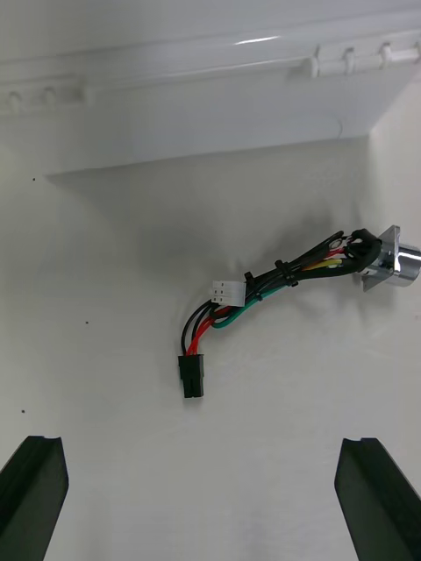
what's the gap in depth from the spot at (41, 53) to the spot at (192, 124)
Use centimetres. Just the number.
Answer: 6.3
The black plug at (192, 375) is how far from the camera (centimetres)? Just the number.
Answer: 21.0
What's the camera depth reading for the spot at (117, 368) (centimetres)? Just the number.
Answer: 22.2
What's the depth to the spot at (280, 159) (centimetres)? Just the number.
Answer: 24.5
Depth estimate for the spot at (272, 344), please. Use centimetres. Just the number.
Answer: 22.3
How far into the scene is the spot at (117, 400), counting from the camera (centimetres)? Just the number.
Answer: 21.9
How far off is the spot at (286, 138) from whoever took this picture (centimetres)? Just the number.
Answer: 23.2
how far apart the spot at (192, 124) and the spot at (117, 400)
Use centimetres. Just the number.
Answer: 17.5
